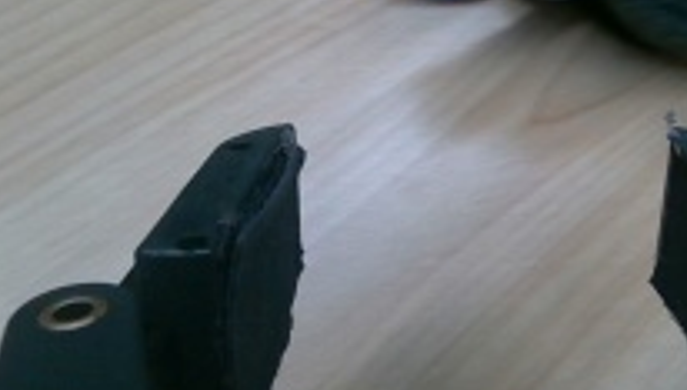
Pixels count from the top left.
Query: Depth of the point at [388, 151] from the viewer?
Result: About 6.0 in from the camera.
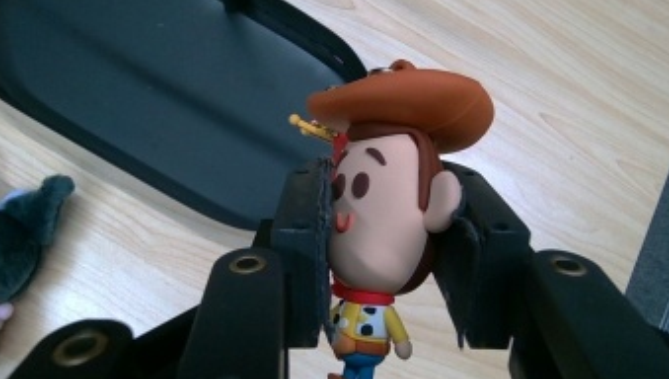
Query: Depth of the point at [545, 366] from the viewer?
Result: About 2.6 in from the camera.
